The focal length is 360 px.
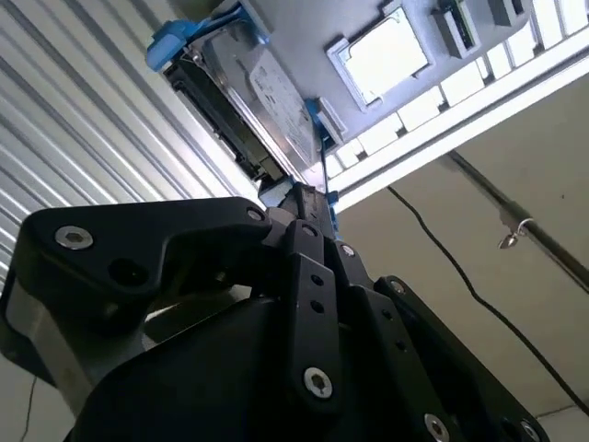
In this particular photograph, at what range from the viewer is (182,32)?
13.7 centimetres

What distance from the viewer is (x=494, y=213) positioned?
1.319 metres

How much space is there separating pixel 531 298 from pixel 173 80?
1790 millimetres

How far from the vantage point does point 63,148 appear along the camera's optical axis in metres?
0.322

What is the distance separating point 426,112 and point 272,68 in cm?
14.5

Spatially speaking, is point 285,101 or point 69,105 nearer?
point 285,101

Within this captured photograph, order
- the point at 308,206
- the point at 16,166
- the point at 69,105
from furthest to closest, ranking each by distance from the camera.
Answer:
the point at 16,166
the point at 69,105
the point at 308,206

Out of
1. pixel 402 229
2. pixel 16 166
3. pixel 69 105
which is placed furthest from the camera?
pixel 402 229

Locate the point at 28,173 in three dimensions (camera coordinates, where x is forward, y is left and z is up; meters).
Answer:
(0.334, 0.248, 0.047)

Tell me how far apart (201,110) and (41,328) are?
0.369 ft

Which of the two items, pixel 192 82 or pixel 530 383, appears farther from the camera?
pixel 530 383

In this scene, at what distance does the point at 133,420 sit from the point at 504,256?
1620mm

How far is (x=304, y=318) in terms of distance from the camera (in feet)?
0.247

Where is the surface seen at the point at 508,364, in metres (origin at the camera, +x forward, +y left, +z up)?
(1.805, -1.070, -0.702)

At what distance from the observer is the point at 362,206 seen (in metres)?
1.310

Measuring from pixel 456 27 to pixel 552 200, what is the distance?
1.324 m

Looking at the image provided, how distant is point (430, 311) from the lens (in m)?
0.106

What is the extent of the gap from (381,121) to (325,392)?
0.919 feet

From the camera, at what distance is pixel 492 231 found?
4.478 ft

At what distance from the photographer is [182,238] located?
0.085 meters

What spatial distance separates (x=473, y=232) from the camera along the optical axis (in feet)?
4.485

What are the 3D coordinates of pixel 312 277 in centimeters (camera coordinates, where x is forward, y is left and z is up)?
(9.2, -0.4, -1.4)

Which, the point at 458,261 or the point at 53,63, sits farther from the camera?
the point at 458,261
